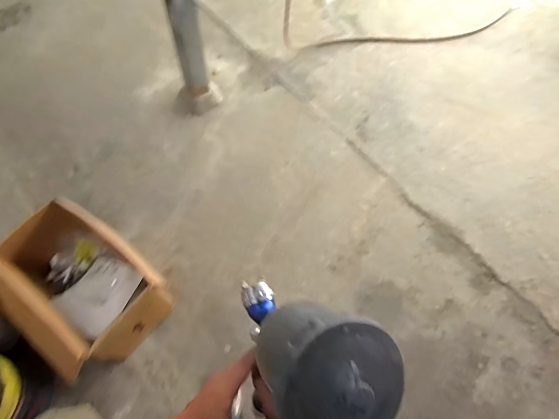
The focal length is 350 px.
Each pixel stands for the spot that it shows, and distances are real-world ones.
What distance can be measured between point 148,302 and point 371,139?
128.8cm

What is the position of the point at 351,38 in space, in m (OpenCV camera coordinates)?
(0.433, -1.039, 2.136)

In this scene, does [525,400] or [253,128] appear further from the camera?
[253,128]

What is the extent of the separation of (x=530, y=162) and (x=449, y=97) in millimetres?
525

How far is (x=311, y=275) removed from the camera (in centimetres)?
152.5

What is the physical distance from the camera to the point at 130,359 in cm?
130.7

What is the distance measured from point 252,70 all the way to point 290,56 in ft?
0.829

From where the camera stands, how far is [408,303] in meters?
1.458

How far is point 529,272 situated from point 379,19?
65.02 inches

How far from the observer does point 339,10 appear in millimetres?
2201

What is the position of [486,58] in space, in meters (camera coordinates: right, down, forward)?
(1.171, -0.855, 2.017)

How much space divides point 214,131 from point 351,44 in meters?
1.015

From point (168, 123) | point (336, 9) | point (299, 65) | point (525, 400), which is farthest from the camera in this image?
point (336, 9)

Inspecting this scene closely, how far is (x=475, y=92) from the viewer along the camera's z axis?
1958mm

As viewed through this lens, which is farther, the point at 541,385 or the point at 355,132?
the point at 355,132

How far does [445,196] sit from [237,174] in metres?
1.008

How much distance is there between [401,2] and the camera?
2.233 metres

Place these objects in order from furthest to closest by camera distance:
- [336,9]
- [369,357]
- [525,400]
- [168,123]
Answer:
[336,9]
[168,123]
[525,400]
[369,357]

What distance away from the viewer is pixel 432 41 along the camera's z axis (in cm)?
210.3

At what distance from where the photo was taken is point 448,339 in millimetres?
1396

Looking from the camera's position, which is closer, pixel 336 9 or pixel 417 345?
pixel 417 345

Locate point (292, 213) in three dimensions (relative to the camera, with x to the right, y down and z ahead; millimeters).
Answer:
(58, 21, 1645)

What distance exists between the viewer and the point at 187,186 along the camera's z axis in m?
1.677
